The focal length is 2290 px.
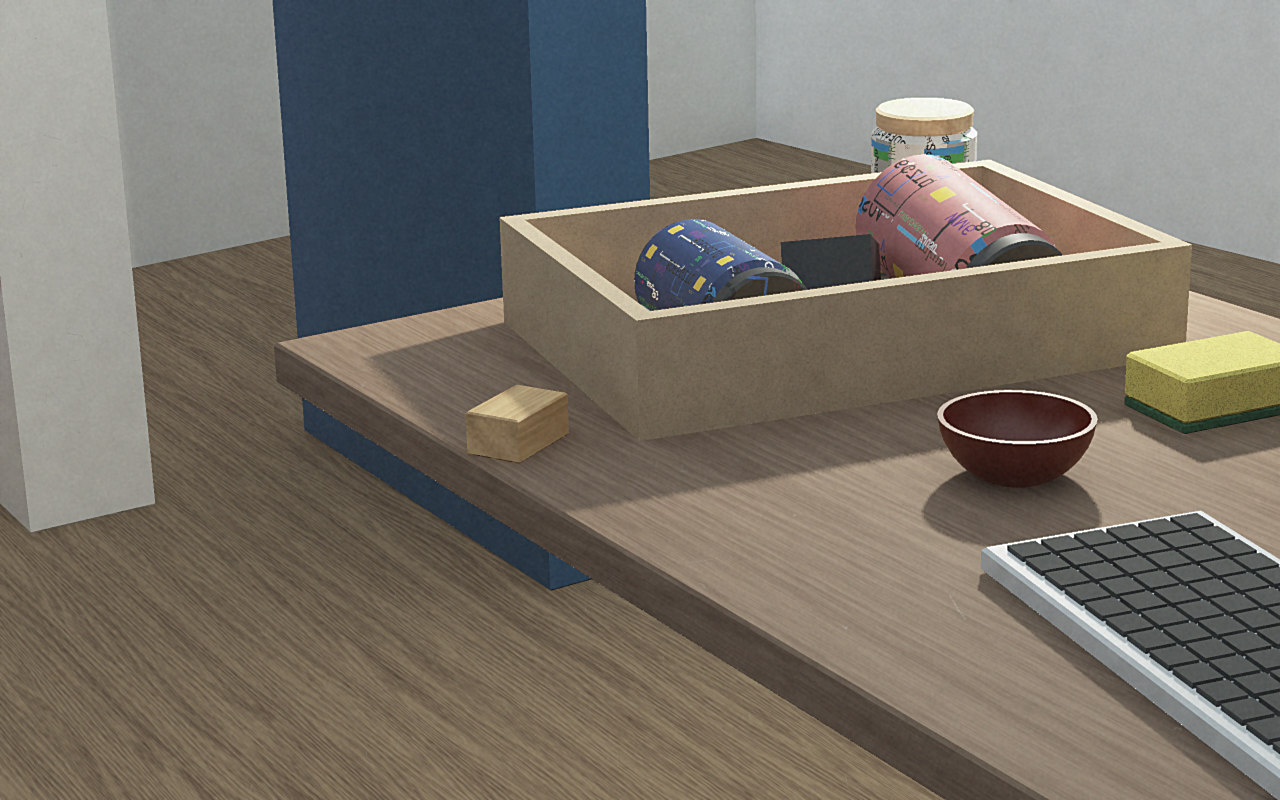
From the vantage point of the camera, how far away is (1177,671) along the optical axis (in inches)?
39.99

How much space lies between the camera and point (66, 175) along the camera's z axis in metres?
3.563

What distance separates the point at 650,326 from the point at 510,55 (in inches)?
76.16

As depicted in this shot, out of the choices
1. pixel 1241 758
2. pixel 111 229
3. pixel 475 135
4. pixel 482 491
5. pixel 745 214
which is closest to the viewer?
pixel 1241 758

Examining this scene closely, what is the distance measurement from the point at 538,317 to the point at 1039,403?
0.360 metres

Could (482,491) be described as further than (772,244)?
No

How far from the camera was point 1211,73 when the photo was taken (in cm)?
503.4

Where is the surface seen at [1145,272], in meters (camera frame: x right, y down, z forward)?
(0.321, -0.081, 1.453)

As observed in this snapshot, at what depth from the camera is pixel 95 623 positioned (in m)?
3.362

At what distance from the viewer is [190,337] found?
15.323ft

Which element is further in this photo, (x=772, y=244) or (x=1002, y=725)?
(x=772, y=244)

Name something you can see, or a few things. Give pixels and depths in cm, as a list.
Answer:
- sponge (1206, 382): 134.2 cm
- bowl (1016, 425): 131.9 cm

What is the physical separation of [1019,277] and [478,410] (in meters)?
0.350

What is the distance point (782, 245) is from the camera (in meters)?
1.512

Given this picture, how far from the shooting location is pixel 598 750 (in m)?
2.958

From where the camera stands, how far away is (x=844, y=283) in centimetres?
149.8

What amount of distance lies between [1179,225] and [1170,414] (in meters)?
3.971

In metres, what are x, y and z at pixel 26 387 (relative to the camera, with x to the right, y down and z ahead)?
(-0.971, -0.020, 3.620)
